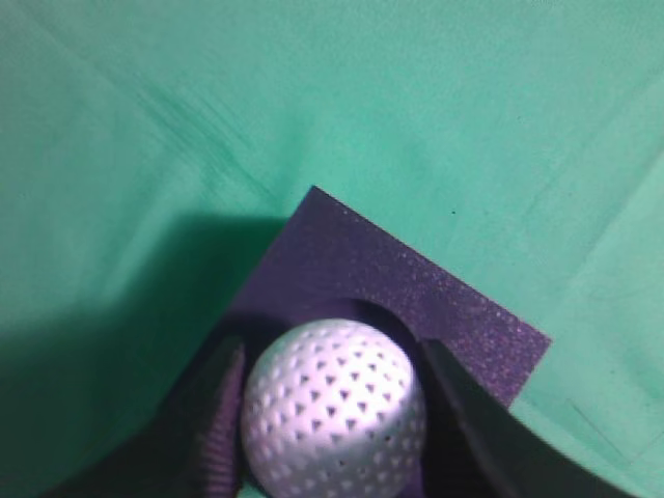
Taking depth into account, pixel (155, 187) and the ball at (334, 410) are 20.3 centimeters apart.
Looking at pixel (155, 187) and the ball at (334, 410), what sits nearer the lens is the ball at (334, 410).
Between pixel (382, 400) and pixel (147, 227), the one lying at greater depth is pixel (147, 227).
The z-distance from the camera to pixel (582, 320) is 22.4 centimeters.
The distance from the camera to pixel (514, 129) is 24.3 centimeters.
